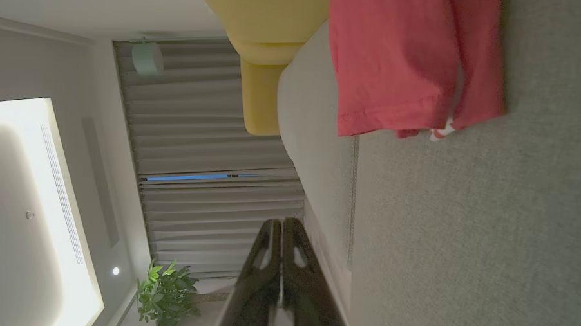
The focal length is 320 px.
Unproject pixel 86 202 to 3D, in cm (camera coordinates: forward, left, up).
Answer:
(315.0, 210.2, -39.9)

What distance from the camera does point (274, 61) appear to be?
7.380ft

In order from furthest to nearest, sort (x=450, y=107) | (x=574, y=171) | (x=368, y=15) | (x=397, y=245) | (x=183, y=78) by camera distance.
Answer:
1. (x=183, y=78)
2. (x=397, y=245)
3. (x=368, y=15)
4. (x=450, y=107)
5. (x=574, y=171)

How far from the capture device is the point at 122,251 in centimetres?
375.7

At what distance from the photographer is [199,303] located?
11.455 ft

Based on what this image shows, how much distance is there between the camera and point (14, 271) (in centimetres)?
230.5

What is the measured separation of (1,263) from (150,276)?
1411 millimetres

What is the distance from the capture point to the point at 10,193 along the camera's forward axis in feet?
7.715

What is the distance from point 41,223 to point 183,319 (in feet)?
5.716

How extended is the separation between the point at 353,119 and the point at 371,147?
10.5 cm

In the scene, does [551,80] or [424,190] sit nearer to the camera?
[551,80]

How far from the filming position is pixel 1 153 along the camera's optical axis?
7.500ft

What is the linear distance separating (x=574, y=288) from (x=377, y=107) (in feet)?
0.467

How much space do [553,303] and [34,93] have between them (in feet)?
10.875

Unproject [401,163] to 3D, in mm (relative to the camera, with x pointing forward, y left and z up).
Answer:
(259, -89, 0)

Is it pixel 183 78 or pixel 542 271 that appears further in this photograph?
pixel 183 78

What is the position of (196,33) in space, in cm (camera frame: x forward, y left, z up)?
(318.5, 91.1, 123.9)

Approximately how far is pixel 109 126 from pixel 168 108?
27.05 inches

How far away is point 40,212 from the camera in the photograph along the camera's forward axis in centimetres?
263.1

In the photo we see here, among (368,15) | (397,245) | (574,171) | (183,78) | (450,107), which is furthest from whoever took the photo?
(183,78)

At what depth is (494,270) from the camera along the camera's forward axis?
0.155 metres

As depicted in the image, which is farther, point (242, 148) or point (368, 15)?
point (242, 148)

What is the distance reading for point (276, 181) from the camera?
392.4 centimetres
